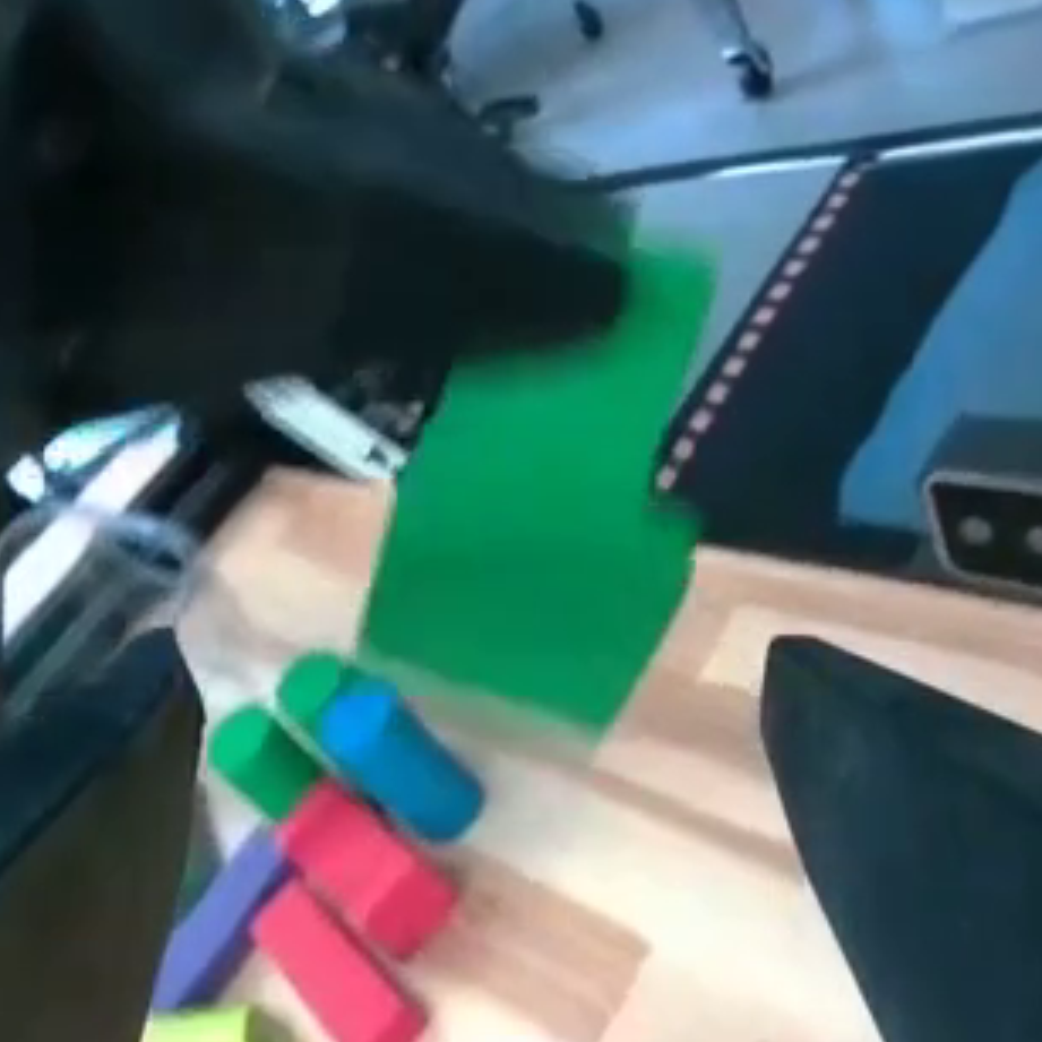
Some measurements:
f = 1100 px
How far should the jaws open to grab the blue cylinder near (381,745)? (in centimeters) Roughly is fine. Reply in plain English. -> About 3 cm.
